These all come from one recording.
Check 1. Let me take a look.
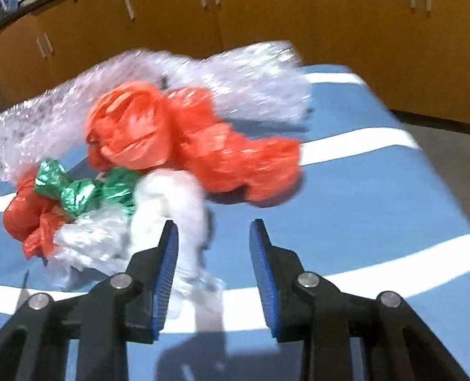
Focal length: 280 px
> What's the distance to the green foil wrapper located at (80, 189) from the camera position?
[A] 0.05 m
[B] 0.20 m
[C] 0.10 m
B
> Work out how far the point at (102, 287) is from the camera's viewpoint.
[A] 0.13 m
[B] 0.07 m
B
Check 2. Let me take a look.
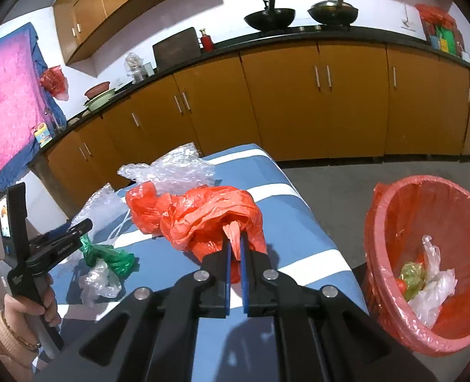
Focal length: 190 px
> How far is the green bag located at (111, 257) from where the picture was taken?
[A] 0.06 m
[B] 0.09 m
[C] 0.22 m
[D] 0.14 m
C
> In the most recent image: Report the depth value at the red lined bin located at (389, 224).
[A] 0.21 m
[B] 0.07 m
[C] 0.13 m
A
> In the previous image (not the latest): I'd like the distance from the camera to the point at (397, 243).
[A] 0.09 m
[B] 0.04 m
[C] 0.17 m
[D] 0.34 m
C
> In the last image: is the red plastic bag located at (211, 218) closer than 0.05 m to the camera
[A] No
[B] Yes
A
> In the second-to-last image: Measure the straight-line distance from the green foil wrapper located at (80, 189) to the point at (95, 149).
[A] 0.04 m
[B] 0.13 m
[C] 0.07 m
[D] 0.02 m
A
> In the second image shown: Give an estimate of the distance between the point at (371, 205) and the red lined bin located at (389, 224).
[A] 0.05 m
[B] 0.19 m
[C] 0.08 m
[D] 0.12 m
A
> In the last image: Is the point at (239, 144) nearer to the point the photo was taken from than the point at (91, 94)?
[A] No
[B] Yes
B
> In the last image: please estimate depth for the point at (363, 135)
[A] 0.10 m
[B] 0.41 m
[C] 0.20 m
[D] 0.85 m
D
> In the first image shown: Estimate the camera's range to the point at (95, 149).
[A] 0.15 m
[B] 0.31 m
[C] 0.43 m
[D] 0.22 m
D
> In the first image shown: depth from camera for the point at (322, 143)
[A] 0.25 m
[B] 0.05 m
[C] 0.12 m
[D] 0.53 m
A
